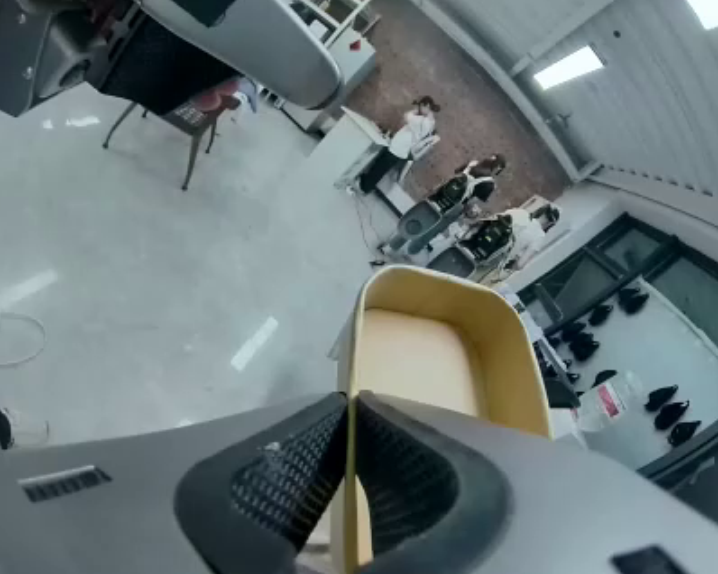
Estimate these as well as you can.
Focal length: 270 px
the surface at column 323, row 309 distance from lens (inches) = 80
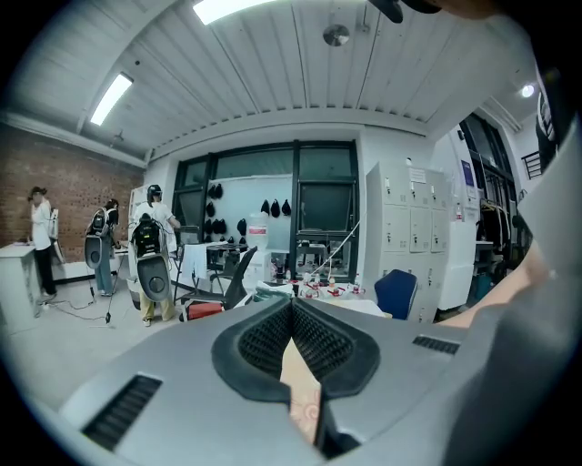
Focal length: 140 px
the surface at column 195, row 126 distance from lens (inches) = 82
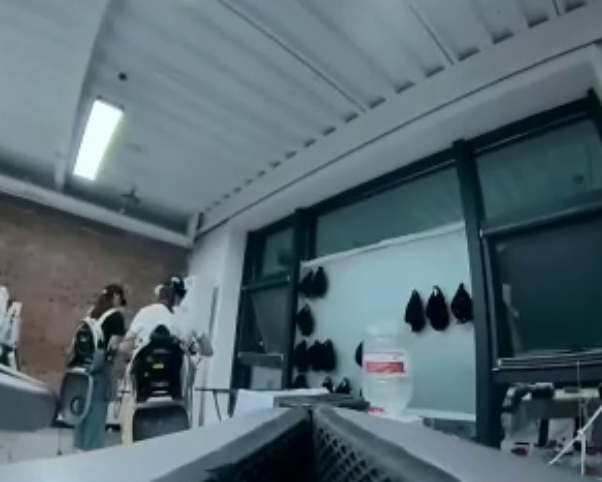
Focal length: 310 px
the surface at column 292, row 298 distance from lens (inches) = 130
